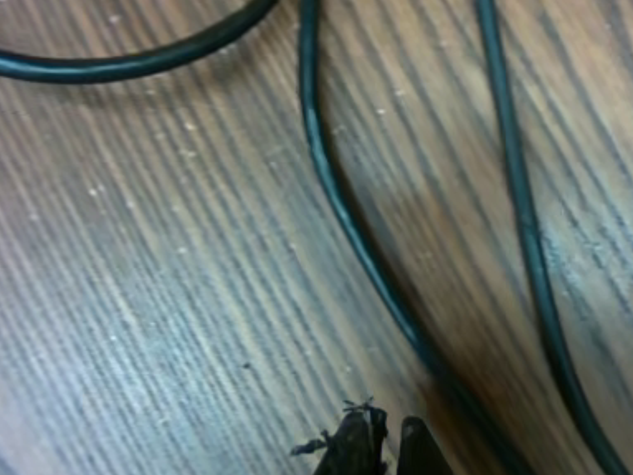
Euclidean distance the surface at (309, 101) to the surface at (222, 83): 2.1 cm.
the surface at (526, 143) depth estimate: 10.8 cm.
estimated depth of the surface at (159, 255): 12.8 cm.
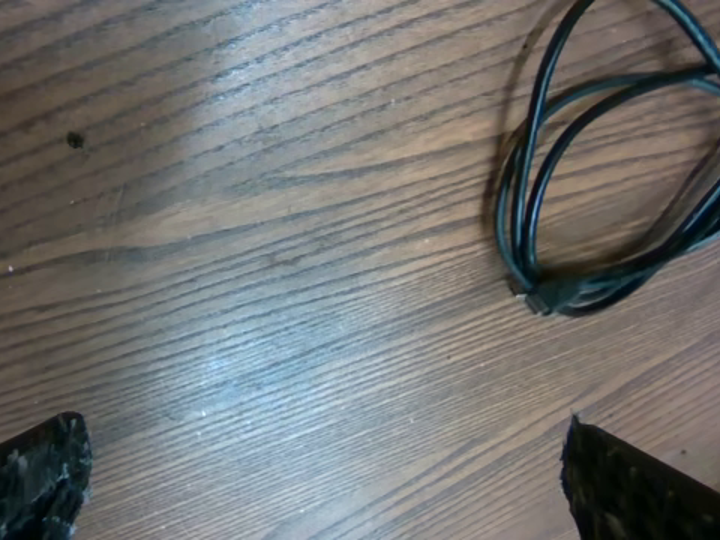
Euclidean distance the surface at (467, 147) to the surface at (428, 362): 9.6 cm.
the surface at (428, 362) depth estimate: 22.4 cm.
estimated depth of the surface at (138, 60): 13.8 cm.
